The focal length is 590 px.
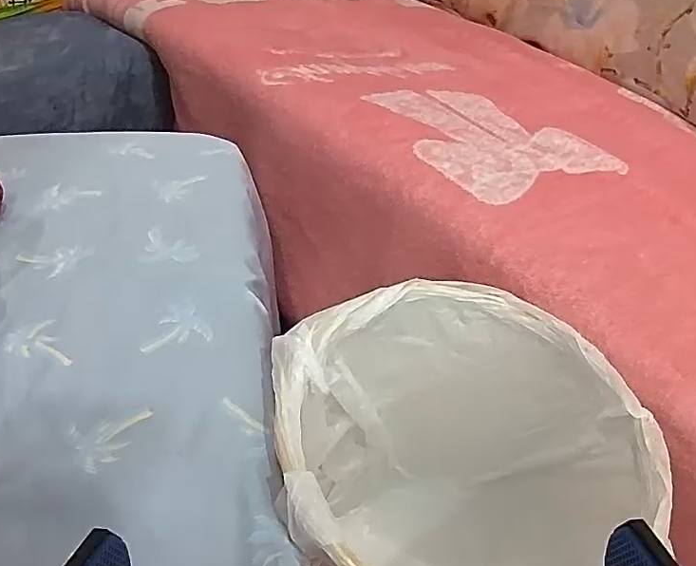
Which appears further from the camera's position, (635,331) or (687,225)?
(687,225)

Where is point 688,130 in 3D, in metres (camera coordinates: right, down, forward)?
(0.544, -0.268, 0.823)

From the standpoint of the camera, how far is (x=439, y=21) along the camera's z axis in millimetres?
1026

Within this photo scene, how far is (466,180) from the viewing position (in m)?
0.490

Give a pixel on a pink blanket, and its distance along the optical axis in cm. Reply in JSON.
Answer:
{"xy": [653, 268], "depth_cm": 45.5}

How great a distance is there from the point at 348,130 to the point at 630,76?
68.7 centimetres

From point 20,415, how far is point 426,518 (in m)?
0.347

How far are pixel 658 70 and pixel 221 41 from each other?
0.719 m

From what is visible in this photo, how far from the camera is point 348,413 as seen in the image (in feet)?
1.358

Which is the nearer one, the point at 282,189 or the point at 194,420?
the point at 194,420

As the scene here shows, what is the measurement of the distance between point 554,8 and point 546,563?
98.8 cm

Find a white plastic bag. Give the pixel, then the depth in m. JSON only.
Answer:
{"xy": [463, 458], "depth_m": 0.470}

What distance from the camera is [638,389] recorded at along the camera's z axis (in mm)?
357

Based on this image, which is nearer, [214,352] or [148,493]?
[148,493]

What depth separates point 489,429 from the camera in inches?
17.76

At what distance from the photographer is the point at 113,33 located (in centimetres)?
85.5

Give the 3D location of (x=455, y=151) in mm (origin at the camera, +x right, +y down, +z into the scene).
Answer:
(98, -124, 533)

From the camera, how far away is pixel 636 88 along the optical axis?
36.88 inches

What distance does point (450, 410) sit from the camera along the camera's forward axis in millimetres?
457
